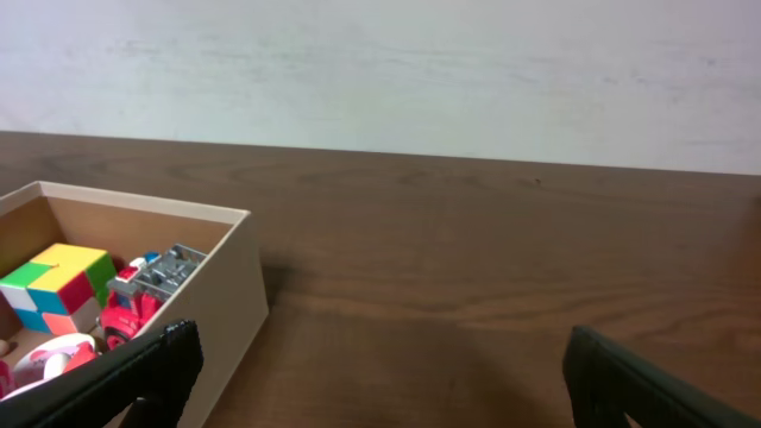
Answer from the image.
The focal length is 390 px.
I need the distance from the fingertips to the cube located at [55, 284].
29.2 cm

I need the distance from the fingertips to the container located at [233, 279].
18.8 cm

